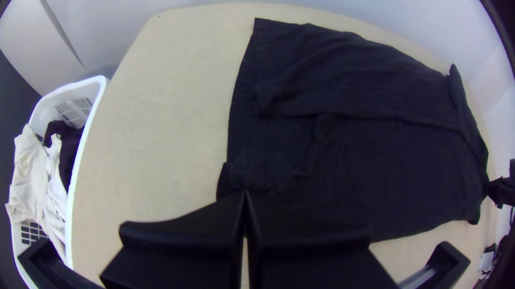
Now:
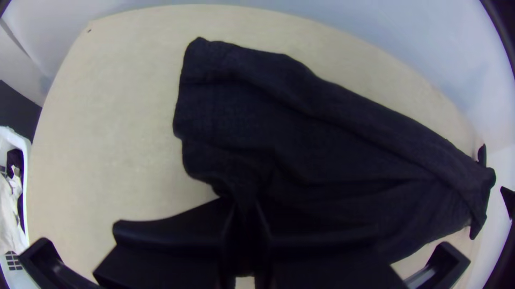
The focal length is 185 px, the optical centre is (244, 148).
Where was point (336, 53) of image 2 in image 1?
[306, 16]
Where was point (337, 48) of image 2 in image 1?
[307, 14]
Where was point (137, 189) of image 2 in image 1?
[220, 57]
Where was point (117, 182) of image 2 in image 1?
[208, 57]
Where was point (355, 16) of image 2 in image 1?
[317, 0]
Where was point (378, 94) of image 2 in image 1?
[334, 28]
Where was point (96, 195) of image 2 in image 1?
[191, 65]
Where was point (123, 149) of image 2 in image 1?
[210, 47]
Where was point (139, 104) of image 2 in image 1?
[216, 34]
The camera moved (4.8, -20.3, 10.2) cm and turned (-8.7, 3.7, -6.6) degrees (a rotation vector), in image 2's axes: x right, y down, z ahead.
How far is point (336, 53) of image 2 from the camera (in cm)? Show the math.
Match in image 1: (306, 16)
Lens distortion: too large to triangulate
Depth by eye ≈ 16.2 cm
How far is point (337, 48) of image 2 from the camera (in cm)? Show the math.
Match in image 1: (307, 14)
Lens distortion: too large to triangulate
Depth by eye ≈ 16.4 cm
